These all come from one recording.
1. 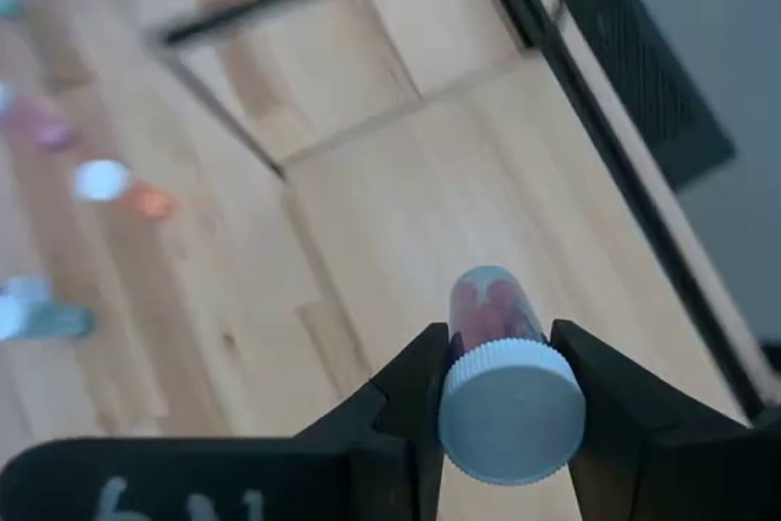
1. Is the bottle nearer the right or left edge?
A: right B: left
B: left
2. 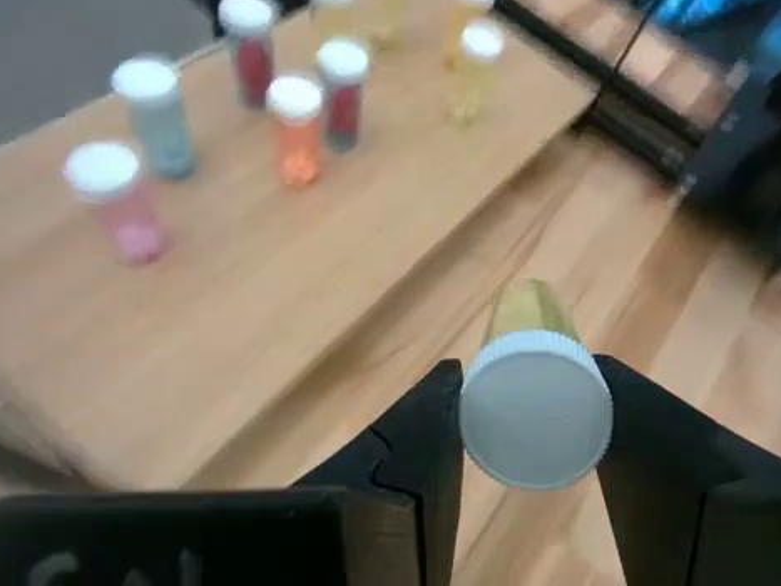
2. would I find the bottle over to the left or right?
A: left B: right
A: left
